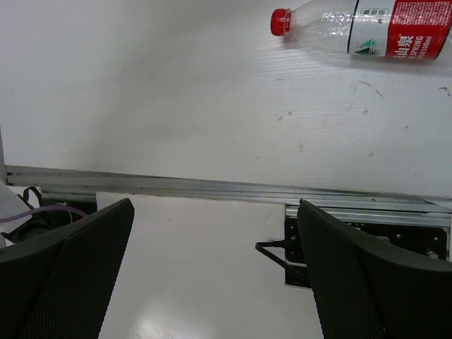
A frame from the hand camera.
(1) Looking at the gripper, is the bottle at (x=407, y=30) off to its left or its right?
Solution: Right
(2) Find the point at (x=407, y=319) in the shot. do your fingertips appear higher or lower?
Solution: Higher
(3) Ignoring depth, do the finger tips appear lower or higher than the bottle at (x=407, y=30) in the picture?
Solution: Lower
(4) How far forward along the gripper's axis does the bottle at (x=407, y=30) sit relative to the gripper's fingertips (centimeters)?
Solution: 21 cm
